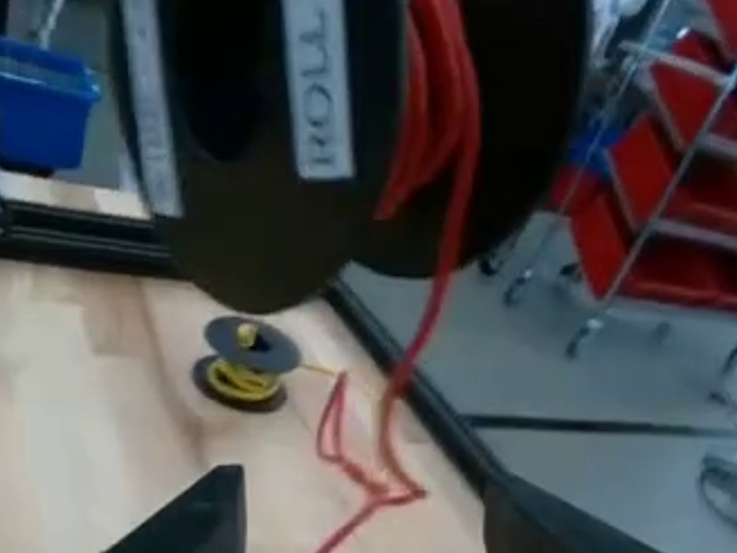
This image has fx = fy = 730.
The labelled disc at 266,405, relative to the gripper: left side or right side?
(A) right
(B) left
B
how far in front of the tool tip is the labelled disc at 266,405, along the approach
(A) 7.8 inches
(B) 14.0 inches
(C) 4.3 inches
B
